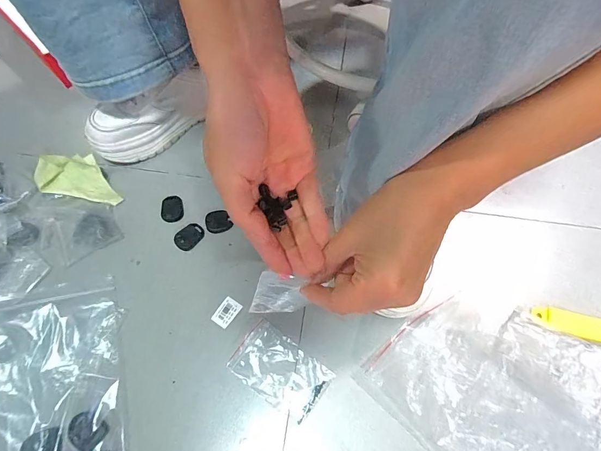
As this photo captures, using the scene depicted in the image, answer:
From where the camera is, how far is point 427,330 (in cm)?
40.0

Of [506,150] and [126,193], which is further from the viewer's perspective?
[126,193]

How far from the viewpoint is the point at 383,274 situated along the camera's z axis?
20.0cm

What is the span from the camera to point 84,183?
0.480 meters

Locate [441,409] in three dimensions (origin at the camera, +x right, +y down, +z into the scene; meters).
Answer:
(0.148, 0.194, 0.367)

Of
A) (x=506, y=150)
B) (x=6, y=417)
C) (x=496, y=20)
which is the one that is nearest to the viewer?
(x=496, y=20)

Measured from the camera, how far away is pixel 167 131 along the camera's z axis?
0.497m

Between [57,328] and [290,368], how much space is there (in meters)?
0.269

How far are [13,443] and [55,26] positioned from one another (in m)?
0.431

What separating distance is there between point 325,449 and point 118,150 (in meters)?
0.449

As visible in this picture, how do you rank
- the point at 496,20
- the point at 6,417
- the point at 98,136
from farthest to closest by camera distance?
the point at 98,136
the point at 6,417
the point at 496,20

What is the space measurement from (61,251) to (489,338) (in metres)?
0.531

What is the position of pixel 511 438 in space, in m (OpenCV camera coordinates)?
(0.211, 0.215, 0.351)

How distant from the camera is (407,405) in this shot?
1.206ft

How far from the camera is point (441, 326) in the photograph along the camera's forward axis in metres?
0.403

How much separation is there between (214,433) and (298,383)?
102 millimetres

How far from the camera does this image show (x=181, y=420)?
360 millimetres

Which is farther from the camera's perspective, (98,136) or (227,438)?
(98,136)

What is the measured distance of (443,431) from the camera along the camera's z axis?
35.8cm

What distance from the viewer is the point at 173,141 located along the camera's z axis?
20.34 inches

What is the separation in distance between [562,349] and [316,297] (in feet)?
1.066

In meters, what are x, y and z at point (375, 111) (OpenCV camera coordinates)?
(0.055, -0.083, 0.262)

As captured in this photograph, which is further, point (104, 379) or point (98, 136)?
point (98, 136)
